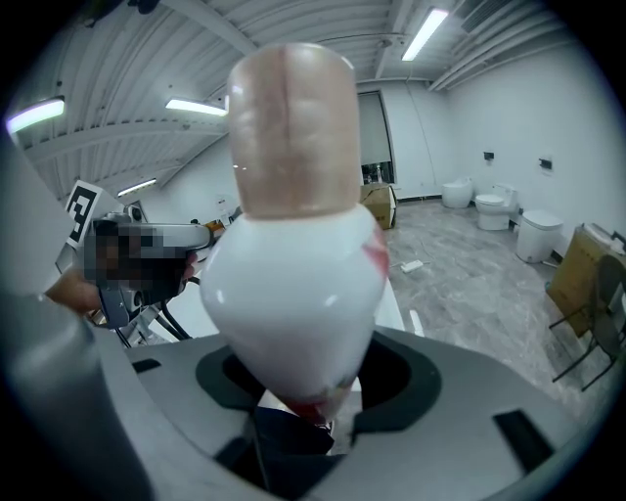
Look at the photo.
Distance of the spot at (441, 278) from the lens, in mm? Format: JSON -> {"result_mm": 1110}
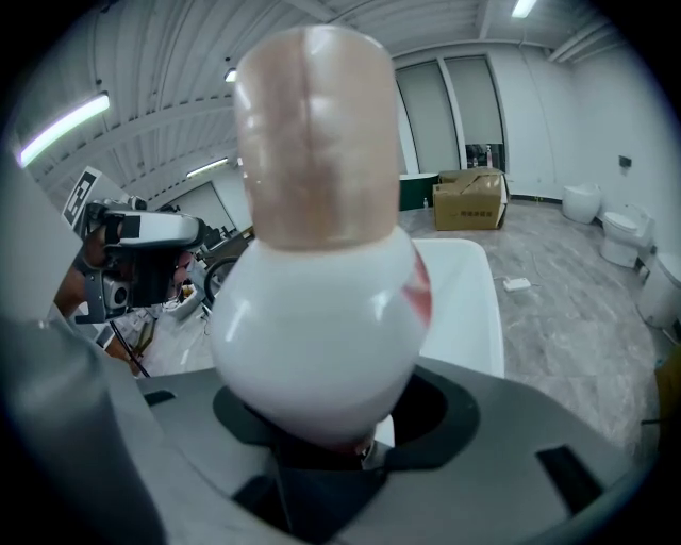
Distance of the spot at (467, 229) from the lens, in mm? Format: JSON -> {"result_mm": 1594}
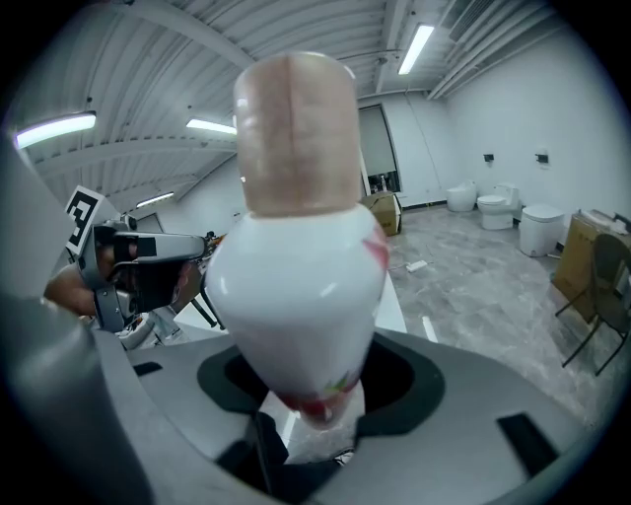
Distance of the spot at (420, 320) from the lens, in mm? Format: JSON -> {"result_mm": 927}
